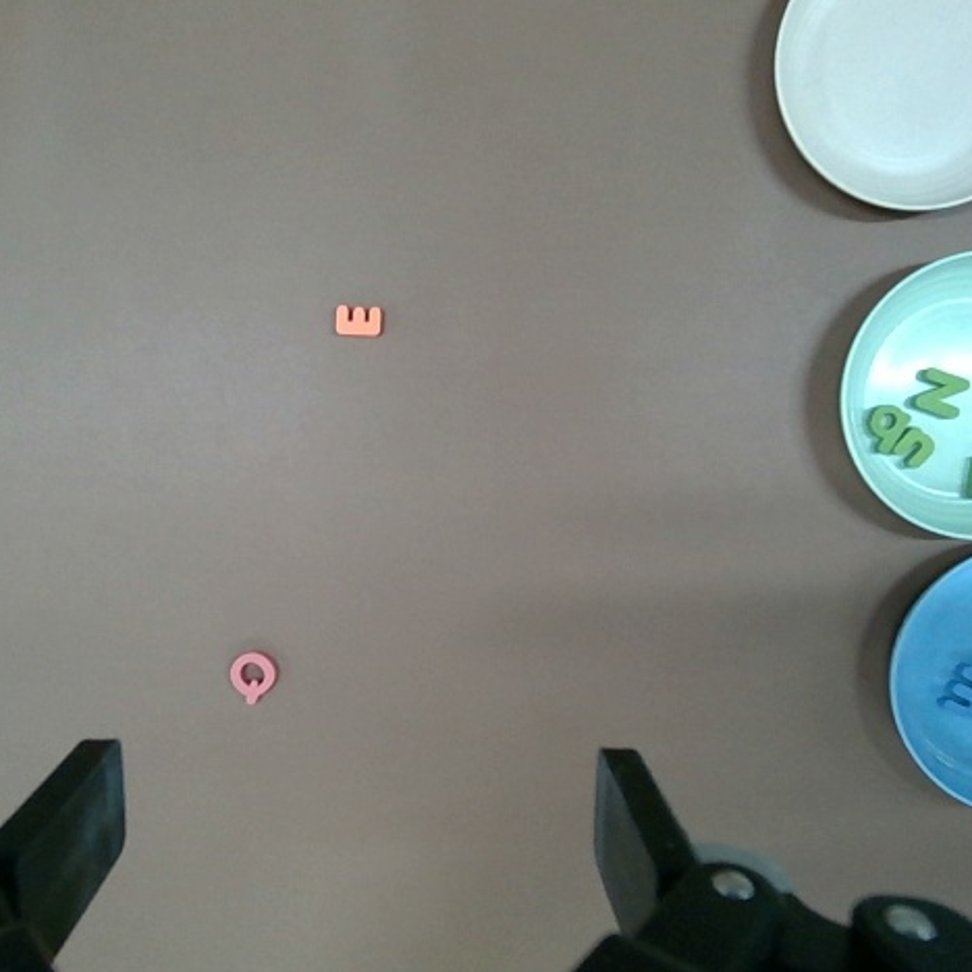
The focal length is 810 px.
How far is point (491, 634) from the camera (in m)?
0.591
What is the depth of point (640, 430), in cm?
57.8
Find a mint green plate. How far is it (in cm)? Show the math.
Location: (956, 370)
Opposite edges: (955, 256), (955, 536)
Span in pixels = 536 - 256 = 280 px
Actual span ≈ 19.1 cm
Distance = focal length × actual span / span in pixels = 810 × 19.1 / 280 = 55.3 cm
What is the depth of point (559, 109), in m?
0.566
